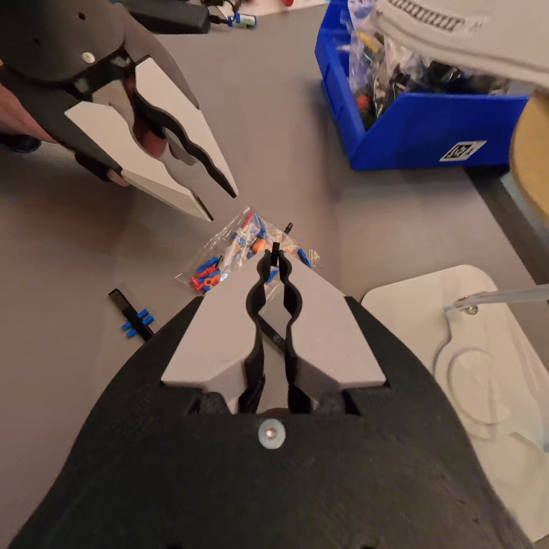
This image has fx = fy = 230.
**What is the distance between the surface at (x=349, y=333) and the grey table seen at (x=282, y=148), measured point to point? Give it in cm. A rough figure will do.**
Approx. 29 cm

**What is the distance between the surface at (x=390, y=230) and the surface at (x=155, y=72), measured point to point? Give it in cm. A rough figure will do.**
Approx. 27 cm

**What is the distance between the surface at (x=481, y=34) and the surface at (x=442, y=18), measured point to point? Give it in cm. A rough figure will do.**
Approx. 5 cm

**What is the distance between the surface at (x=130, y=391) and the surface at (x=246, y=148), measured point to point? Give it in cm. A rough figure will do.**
Approx. 30 cm

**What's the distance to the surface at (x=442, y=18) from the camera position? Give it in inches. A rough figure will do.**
Approx. 6 in

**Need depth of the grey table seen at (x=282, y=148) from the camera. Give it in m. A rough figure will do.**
Approx. 0.30 m

